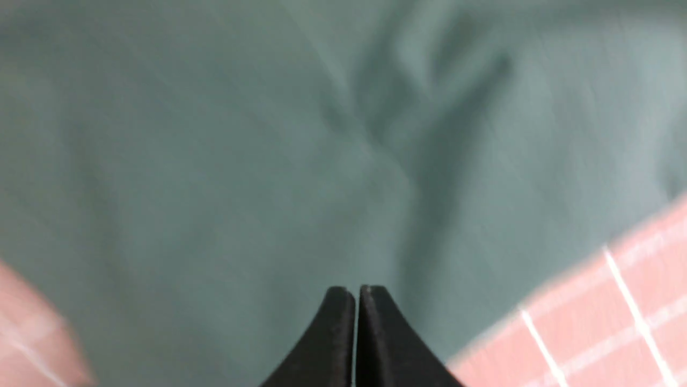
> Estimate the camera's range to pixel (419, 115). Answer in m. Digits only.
0.199
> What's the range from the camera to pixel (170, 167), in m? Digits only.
0.192
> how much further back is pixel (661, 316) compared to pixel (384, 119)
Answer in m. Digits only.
0.033
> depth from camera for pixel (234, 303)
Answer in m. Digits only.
0.207
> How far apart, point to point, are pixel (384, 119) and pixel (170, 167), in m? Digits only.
0.088
